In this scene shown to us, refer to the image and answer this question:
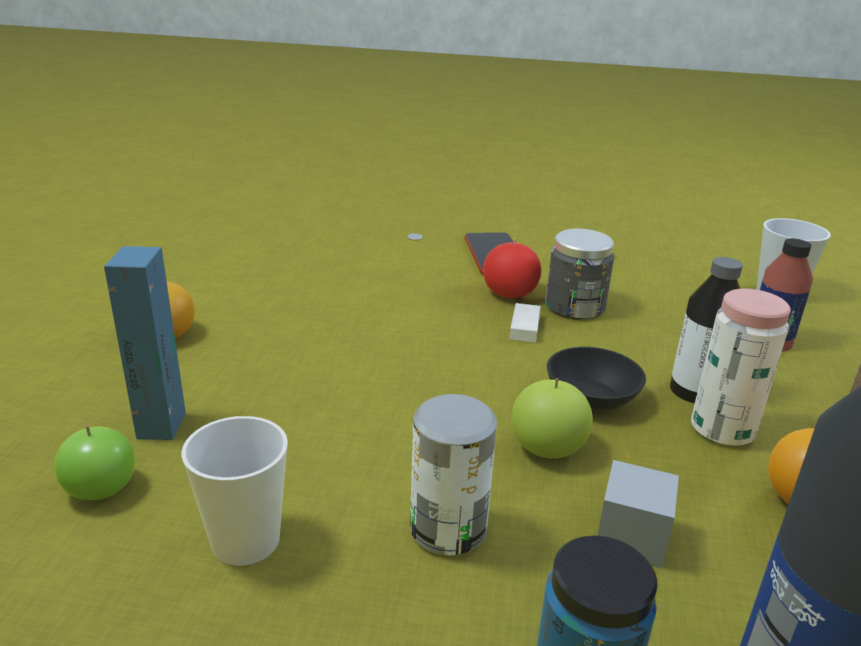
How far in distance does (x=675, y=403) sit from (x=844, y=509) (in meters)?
0.463

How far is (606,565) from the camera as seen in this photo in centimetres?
42.6

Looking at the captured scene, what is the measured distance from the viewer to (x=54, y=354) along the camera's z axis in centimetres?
87.6

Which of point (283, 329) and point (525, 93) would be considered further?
point (525, 93)

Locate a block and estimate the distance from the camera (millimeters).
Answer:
(525, 323), 948 millimeters

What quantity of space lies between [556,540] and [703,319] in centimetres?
30.2

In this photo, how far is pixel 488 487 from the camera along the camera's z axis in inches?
23.68

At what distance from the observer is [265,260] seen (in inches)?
44.66

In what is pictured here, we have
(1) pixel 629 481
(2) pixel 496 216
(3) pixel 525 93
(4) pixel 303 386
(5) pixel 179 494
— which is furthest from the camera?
(3) pixel 525 93

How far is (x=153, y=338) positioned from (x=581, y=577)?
451mm

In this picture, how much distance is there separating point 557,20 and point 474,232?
196.2 cm

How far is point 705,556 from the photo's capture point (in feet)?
2.061

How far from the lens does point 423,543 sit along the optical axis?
617 millimetres

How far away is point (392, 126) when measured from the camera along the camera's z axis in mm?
1902

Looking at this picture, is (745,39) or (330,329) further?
(745,39)

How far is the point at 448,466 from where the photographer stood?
22.44 inches

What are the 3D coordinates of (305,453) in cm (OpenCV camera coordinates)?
(-12.3, 12.8, 73.0)

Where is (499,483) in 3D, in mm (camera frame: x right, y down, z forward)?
(65, 151, 701)

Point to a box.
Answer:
(146, 340)
